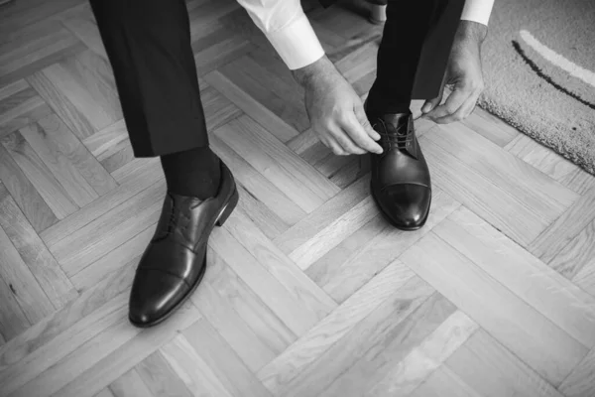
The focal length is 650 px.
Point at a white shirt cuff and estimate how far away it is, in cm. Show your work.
Position in the image: (297, 43)
Edges: (280, 29), (317, 60)
Apparent span = sqrt((317 - 280)^2 + (60 - 29)^2) = 48 px
Actual span ≈ 7.6 cm
Distance = focal length * actual span / apparent span = 650 * 7.6 / 48 = 102.9 cm
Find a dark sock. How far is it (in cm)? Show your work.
Position in the image: (192, 172)
Edges: (162, 166), (220, 177)
Apparent span = sqrt((220 - 162)^2 + (177 - 166)^2) = 59 px
Actual span ≈ 8.7 cm
Distance = focal length * actual span / apparent span = 650 * 8.7 / 59 = 95.8 cm
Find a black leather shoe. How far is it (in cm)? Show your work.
Position in the image: (178, 252)
Edges: (137, 326), (226, 167)
Apparent span = sqrt((226 - 137)^2 + (326 - 167)^2) = 182 px
Actual span ≈ 26.8 cm
Distance = focal length * actual span / apparent span = 650 * 26.8 / 182 = 95.7 cm
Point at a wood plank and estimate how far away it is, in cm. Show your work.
Position in the image: (496, 308)
Edges: (413, 246), (573, 367)
Apparent span = sqrt((573 - 413)^2 + (367 - 246)^2) = 201 px
Actual span ≈ 29.2 cm
Distance = focal length * actual span / apparent span = 650 * 29.2 / 201 = 94.4 cm
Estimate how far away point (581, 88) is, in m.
1.201
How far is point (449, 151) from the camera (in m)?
1.140
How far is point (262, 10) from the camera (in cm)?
100.1
